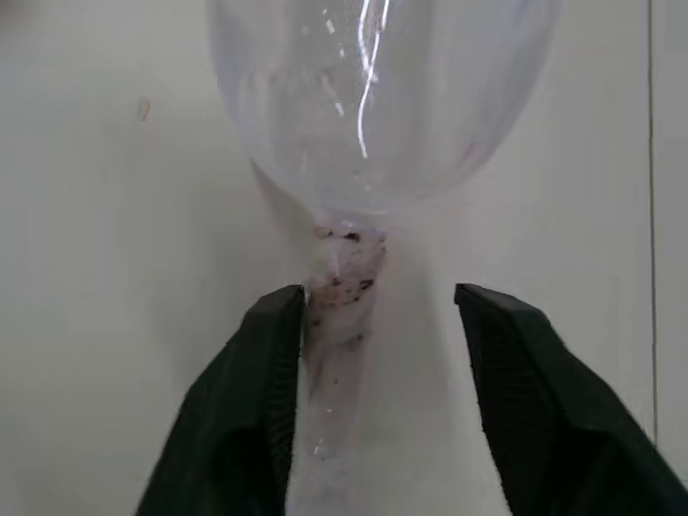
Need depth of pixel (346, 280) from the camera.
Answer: about 3.5 in
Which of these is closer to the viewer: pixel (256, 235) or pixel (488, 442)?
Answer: pixel (488, 442)
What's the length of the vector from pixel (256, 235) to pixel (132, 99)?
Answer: about 1.9 in
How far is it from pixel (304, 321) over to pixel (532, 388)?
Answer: about 1.8 in
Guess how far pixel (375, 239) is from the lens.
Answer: about 3.6 in
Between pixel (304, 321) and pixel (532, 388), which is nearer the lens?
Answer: pixel (532, 388)
